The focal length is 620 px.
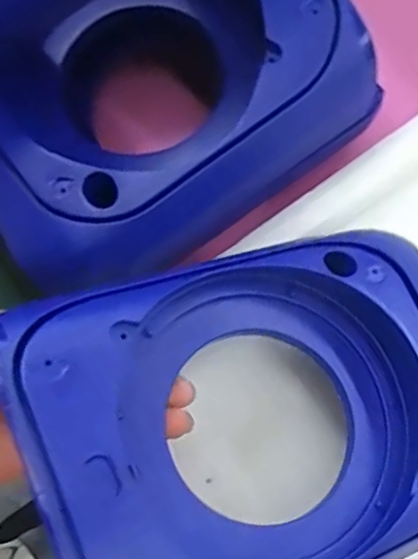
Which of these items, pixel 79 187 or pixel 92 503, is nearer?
pixel 92 503

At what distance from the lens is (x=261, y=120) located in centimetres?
34.6

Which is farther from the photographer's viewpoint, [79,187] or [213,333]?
[79,187]

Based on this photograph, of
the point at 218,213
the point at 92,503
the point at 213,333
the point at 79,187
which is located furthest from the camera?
the point at 218,213

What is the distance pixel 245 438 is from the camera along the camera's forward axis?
360 mm

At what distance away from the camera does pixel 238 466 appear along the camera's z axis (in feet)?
1.169

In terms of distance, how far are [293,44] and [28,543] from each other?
0.400m

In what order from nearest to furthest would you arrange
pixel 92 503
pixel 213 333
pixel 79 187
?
pixel 92 503 → pixel 213 333 → pixel 79 187

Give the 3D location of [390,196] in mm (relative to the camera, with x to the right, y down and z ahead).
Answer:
(114, -50, 391)

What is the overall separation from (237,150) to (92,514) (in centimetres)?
20.1

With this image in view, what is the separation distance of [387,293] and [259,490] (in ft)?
0.454

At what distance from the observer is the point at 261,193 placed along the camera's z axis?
0.377 m

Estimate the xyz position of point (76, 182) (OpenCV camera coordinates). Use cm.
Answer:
(-6.4, -4.6, 33.7)

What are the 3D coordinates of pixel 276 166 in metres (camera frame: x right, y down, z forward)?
(0.040, -0.062, 0.367)

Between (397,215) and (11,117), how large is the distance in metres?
0.233

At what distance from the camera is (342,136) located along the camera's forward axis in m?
0.381

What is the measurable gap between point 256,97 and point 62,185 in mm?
109

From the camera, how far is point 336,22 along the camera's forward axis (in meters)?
0.353

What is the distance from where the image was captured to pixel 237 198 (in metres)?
0.371

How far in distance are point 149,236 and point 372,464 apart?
17.1 centimetres

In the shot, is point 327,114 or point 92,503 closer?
point 92,503

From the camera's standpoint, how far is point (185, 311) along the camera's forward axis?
297 millimetres

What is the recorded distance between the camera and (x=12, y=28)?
1.077 ft
